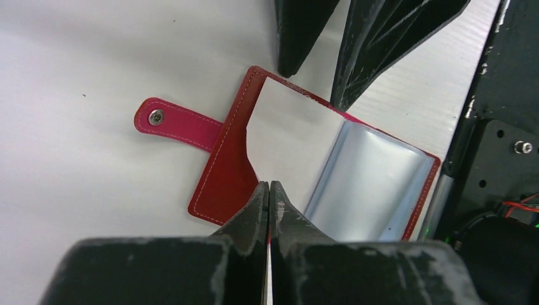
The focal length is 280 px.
[request] As the wrist camera sees it, which direction, left or right, brings the gripper toward contact with the metal snap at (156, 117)?
[reply] left
[request] To drop the metal snap out of the shot soonest, which way should the camera pan, right or left?
[reply] right
